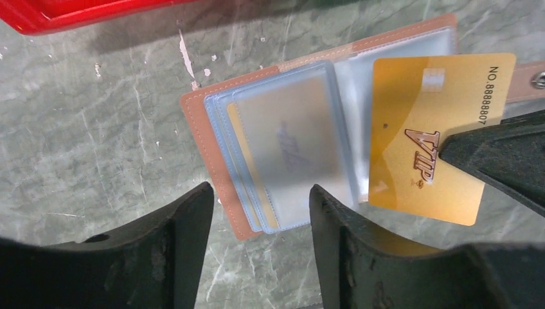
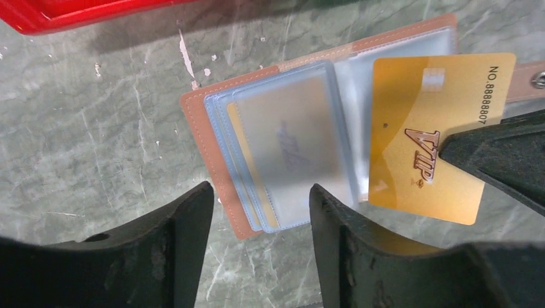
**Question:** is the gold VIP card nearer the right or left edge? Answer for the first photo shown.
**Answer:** right

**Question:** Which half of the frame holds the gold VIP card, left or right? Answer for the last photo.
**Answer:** right

